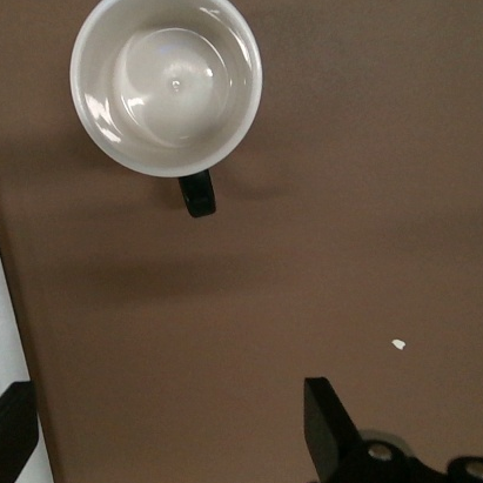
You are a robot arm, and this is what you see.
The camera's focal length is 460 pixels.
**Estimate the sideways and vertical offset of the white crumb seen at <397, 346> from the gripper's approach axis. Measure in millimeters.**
167mm to the right, then 61mm down

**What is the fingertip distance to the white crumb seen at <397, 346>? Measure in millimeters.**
257mm

